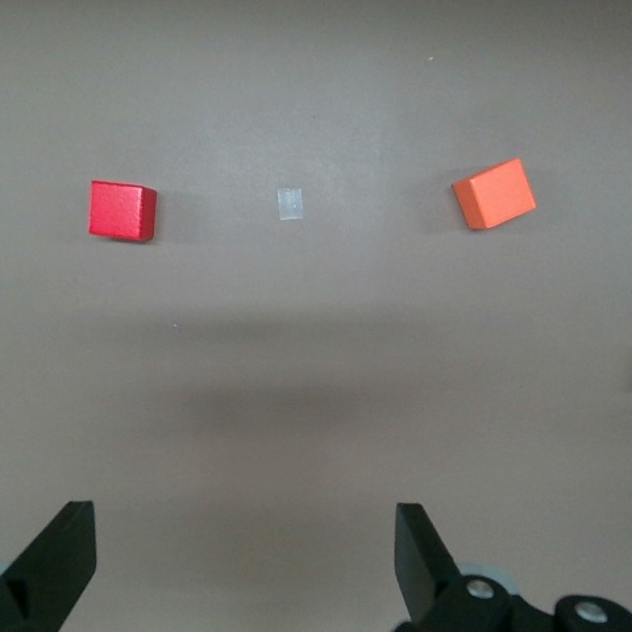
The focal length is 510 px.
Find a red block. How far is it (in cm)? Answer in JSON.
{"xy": [124, 210], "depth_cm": 47.2}
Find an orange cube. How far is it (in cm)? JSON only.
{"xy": [495, 194], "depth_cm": 46.3}
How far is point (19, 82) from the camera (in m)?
0.490
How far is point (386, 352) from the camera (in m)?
0.538
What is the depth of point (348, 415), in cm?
55.0
